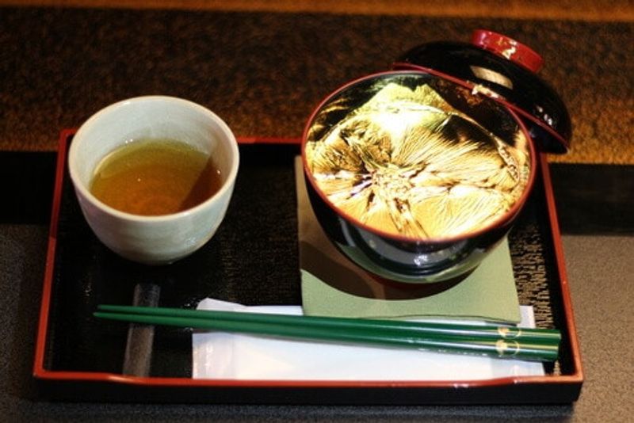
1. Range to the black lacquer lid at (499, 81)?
76.2 cm
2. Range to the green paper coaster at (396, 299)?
76.1 cm
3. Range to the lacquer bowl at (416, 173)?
77.0 cm
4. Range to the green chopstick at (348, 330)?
73.9 cm
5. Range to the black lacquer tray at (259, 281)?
78.0 cm
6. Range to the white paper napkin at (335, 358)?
74.4 cm
